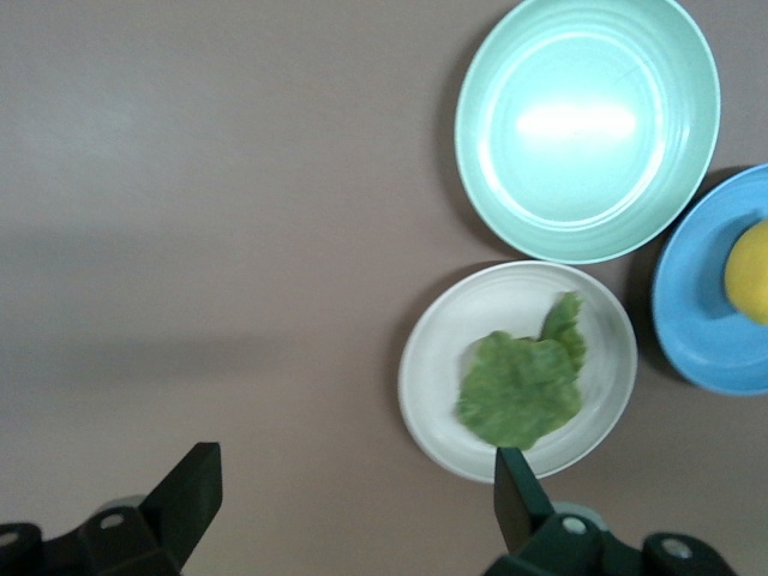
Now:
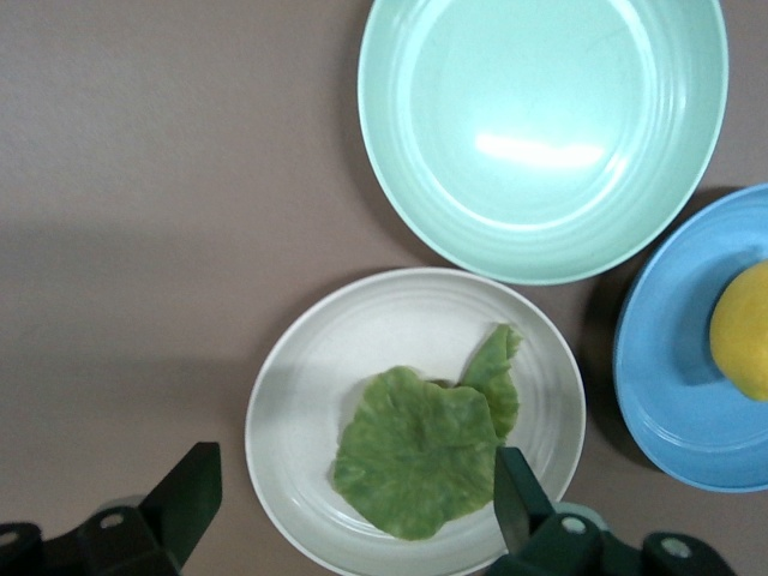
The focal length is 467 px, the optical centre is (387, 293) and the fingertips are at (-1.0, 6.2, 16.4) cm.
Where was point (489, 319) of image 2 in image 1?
[557, 290]
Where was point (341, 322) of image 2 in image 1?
[454, 305]
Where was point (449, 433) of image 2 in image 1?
[538, 374]
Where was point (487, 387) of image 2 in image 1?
[562, 337]
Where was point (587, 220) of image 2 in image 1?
[624, 209]
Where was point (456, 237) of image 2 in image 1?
[529, 235]
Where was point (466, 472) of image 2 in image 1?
[552, 399]
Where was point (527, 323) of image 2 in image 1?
[587, 289]
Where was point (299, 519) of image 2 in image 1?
[439, 444]
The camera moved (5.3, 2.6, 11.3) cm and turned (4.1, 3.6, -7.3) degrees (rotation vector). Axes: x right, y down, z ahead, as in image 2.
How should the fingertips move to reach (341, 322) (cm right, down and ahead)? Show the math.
In image 1: (454, 305)
Lens distortion: small
With the camera's turn undone = (454, 305) rotated by (-4.1, -3.6, 7.3) degrees = (420, 345)
Disparity in x = 420 - 341 = 79 px
Pixels from centre = 420 - 387 = 33 px
Depth = (focal length · move right - pixels from centre · move ahead) / disparity = (467 · 5.3 - 33 · 11.3) / 79 = (2475.1 - 372.9) / 79 = 2102.2 / 79 = 26.6 cm
Right of the camera = (x - centre x) · depth / focal length = (341 - 387) · 26.6 / 467 = -2.6 cm
Down from the camera = (y - centre y) · depth / focal length = (322 - 293) · 26.6 / 467 = 1.7 cm
From the fingertips = (right, down, depth) - fingertips = (-2.6, 1.7, 26.6) - (-1.0, 6.2, 16.4) = (-1.6, -4.5, 10.2) cm
Between the fingers? no
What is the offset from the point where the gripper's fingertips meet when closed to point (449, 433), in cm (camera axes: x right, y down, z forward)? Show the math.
In image 1: (538, 374)
Lens distortion: small
With the camera's turn undone = (538, 374) rotated by (-4.1, -3.6, 7.3) degrees = (495, 424)
Disparity in x = 495 - 449 = 46 px
Pixels from centre = 495 - 387 = 108 px
Depth = (focal length · move right - pixels from centre · move ahead) / disparity = (467 · 5.3 - 108 · 11.3) / 46 = (2475.1 - 1220.4) / 46 = 1254.7 / 46 = 27.3 cm
Right of the camera = (x - centre x) · depth / focal length = (449 - 387) · 27.3 / 467 = 3.6 cm
Down from the camera = (y - centre y) · depth / focal length = (433 - 293) · 27.3 / 467 = 8.2 cm
From the fingertips = (right, down, depth) - fingertips = (3.6, 8.2, 27.3) - (-1.0, 6.2, 16.4) = (4.6, 2.0, 10.9) cm
Between the fingers? no
